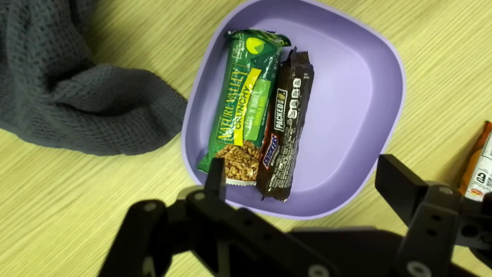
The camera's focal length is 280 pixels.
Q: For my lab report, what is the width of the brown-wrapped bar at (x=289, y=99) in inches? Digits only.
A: 1.2
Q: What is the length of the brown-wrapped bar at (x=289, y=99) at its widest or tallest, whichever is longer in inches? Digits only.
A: 5.2
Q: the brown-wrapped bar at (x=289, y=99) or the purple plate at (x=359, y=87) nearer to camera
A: brown-wrapped bar
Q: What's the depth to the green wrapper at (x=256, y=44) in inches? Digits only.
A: 8.8
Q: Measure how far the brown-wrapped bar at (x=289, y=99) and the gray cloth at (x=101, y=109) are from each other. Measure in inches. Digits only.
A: 5.7
